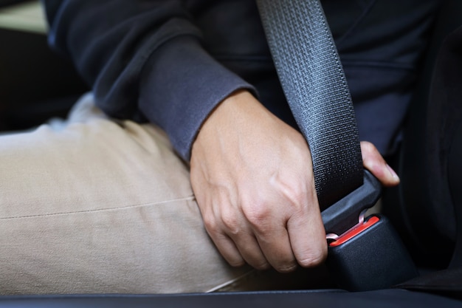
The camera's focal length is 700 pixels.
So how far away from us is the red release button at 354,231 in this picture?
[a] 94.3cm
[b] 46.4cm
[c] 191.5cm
[b]
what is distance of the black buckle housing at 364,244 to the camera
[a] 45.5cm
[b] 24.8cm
[a]
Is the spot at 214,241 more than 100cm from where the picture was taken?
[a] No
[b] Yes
[a]
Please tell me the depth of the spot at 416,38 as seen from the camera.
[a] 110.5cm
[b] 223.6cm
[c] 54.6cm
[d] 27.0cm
[c]
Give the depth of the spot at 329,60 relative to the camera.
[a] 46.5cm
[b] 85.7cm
[a]
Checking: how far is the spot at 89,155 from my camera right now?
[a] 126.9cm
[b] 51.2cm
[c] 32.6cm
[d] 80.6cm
[b]
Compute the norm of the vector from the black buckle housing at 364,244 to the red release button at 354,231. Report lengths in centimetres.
1.2cm
